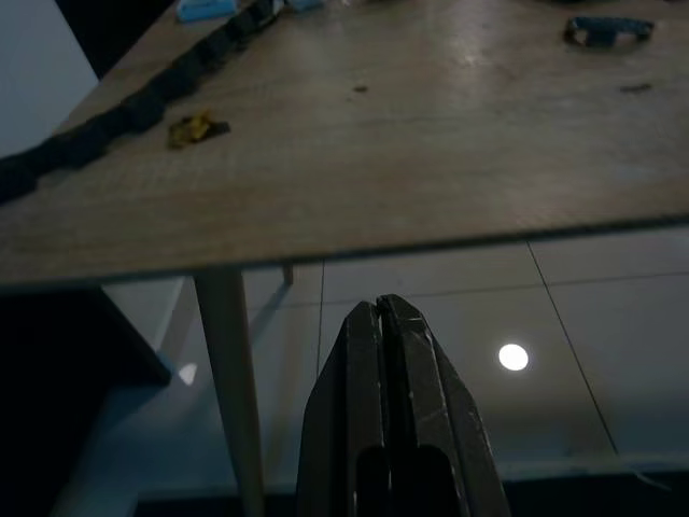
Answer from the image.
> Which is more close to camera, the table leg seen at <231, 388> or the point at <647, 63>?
The point at <647, 63>
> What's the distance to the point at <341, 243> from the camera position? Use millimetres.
~235 millimetres
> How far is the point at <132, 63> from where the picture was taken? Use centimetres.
~51.3 centimetres
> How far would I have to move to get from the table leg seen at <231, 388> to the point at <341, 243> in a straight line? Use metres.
~0.346 metres
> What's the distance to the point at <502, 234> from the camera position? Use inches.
~8.7 inches
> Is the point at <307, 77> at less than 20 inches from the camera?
Yes
